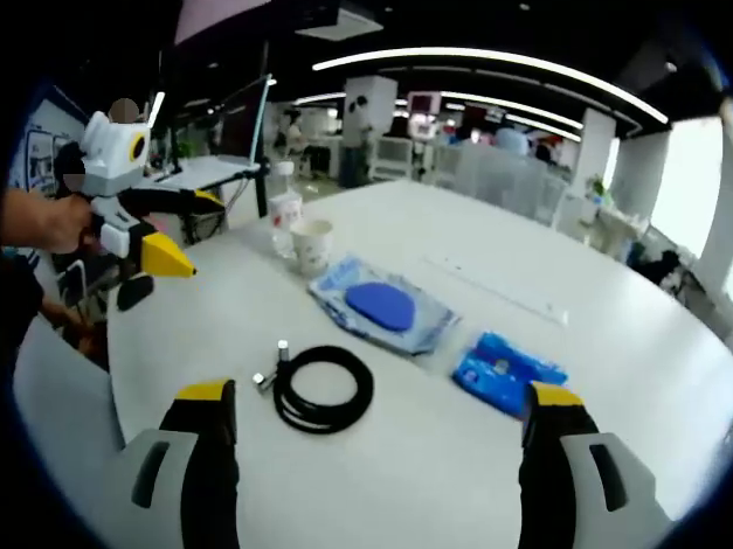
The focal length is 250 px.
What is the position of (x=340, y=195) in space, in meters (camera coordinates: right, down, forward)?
(-0.089, -0.270, 0.818)

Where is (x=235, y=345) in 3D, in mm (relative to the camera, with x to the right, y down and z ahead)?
(-172, 92, 283)

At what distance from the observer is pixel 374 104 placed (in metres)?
4.395

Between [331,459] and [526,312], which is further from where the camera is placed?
[526,312]

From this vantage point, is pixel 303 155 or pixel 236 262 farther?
pixel 303 155

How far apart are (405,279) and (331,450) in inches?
10.88

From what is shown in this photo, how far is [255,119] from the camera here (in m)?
0.481

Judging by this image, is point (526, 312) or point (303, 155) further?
point (303, 155)

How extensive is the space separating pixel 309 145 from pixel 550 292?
4.380 meters

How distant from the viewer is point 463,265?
1.549 ft

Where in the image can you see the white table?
(645, 342)

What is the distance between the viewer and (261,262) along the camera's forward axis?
1.480 ft

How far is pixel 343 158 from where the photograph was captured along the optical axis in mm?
3444

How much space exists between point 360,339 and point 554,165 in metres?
5.873

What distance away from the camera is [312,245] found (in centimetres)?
37.6

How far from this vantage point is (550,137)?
11.935 ft

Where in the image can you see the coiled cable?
[324, 387]

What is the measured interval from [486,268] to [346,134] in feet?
11.428

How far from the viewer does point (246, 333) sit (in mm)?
302
